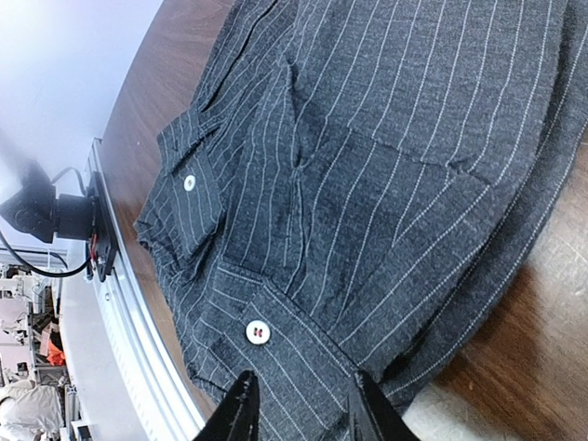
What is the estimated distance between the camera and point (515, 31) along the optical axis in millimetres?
81

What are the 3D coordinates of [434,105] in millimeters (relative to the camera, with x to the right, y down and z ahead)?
(55, -45, 109)

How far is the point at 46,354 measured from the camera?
210.0cm

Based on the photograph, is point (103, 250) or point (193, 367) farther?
point (103, 250)

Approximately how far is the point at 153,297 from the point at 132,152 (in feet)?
0.61

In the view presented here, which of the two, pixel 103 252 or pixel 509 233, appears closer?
pixel 509 233

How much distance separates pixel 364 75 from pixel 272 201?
0.07 metres

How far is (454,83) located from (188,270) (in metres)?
0.18

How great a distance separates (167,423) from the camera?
0.23 meters

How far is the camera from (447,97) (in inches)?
4.14

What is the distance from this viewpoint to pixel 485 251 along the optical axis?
90mm

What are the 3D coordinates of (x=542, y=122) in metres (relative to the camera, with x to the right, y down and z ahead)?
(0.076, -0.030, 0.072)

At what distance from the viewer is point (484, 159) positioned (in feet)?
0.29

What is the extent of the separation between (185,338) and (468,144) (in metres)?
0.21

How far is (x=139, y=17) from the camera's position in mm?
407

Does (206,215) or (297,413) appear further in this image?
(206,215)

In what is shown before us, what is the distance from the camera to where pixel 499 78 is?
89mm
